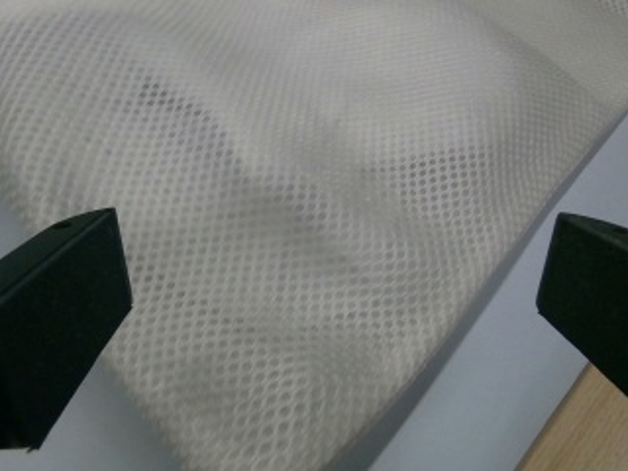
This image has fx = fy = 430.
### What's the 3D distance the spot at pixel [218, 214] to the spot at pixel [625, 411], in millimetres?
160 mm

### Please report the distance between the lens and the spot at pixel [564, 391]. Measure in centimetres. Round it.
15 cm

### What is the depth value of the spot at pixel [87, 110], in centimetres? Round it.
16 cm

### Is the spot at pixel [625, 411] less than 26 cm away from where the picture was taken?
Yes

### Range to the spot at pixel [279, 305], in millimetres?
147 mm

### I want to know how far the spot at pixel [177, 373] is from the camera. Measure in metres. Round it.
0.13 m

